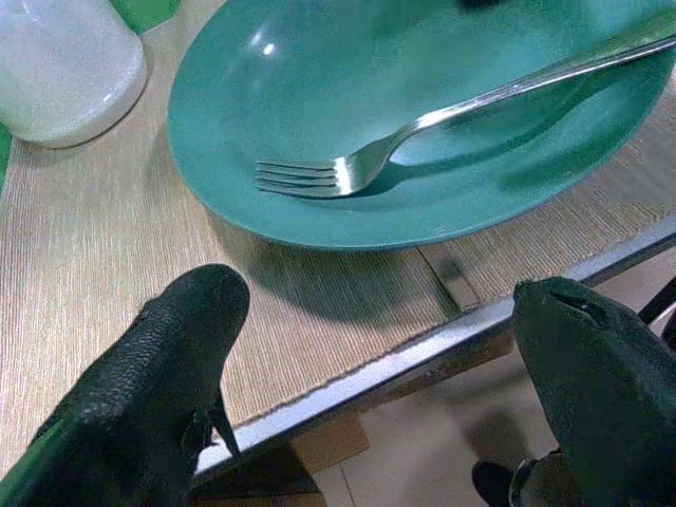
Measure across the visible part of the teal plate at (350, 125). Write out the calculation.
True span ≈ 19.1 cm
Edge pixels: (168, 125), (638, 125)
Apparent span = 638 - 168 = 470 px
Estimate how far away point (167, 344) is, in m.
0.067
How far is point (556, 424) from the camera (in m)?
0.080
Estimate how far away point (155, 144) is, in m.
0.259
